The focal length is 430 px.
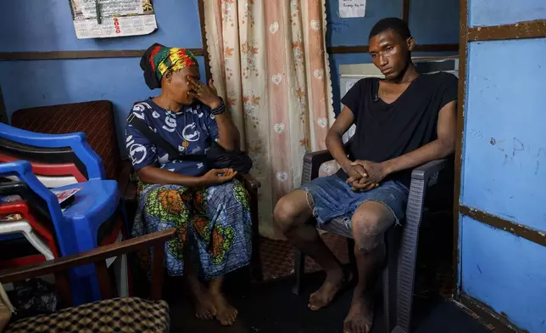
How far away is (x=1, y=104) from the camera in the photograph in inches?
89.9

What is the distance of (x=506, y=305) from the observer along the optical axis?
5.66 feet

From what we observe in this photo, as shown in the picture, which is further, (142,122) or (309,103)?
(309,103)

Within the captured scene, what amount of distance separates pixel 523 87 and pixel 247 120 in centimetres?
153

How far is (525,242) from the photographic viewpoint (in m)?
1.60

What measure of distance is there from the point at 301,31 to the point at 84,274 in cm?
189

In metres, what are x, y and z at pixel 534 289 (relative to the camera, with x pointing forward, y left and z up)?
(1.60, -0.98, -0.46)

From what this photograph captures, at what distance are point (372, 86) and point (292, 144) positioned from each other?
0.79 meters

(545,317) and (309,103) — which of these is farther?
(309,103)

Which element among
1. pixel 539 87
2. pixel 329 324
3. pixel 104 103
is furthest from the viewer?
pixel 104 103

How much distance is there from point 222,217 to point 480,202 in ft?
3.66

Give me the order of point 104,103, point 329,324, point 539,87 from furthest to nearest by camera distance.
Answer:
1. point 104,103
2. point 329,324
3. point 539,87

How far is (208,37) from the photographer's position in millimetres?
2533

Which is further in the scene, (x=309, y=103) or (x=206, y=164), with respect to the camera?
(x=309, y=103)

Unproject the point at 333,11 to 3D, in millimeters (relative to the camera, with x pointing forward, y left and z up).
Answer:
(2850, -404, 1032)

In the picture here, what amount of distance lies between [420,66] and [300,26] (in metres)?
0.78

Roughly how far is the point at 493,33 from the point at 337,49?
1.40m

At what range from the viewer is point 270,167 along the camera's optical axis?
275cm

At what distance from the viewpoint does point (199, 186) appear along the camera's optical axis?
6.81ft

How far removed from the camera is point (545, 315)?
5.16 feet

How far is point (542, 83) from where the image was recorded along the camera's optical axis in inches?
57.2

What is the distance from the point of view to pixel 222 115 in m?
2.14

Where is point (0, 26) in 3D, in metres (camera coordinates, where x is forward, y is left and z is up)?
(2.23, 1.43, 0.73)
